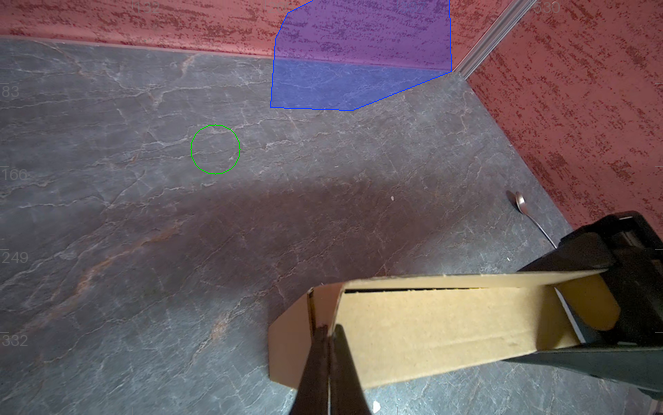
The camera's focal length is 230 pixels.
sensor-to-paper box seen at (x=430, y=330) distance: 125 millimeters.
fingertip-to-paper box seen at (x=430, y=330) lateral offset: Right by 56 millimeters.
